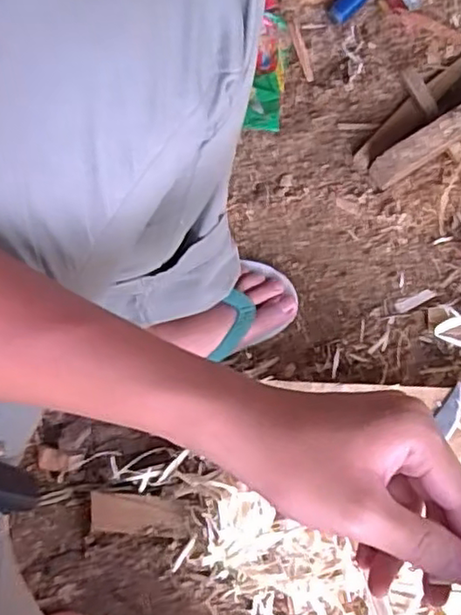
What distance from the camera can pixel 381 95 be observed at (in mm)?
691

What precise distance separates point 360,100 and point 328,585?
516 millimetres

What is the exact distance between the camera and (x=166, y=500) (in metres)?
0.627

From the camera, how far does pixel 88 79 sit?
0.305 m

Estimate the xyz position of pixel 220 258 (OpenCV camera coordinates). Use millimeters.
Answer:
(-6, -41, 518)

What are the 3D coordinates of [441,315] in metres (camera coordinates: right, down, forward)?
(0.221, 0.009, 0.630)

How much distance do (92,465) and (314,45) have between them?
1.739ft

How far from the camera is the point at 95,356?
11.69 inches

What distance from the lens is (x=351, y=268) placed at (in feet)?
2.224

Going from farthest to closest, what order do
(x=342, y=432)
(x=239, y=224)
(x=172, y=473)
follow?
1. (x=239, y=224)
2. (x=172, y=473)
3. (x=342, y=432)

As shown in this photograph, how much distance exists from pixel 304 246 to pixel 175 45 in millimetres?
409

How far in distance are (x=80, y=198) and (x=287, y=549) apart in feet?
1.334

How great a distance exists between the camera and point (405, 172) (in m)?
0.680

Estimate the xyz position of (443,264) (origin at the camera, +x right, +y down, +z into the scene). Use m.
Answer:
(0.232, -0.047, 0.653)

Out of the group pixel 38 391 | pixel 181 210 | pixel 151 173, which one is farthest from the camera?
pixel 181 210

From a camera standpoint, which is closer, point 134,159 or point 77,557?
point 134,159

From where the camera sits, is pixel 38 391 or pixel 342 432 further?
pixel 38 391

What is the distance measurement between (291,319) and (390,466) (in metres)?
0.385

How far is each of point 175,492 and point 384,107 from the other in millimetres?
470

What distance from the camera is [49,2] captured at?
0.291m

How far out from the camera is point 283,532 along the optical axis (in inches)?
23.67

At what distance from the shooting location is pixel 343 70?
2.334ft

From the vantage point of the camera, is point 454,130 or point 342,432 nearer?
point 342,432
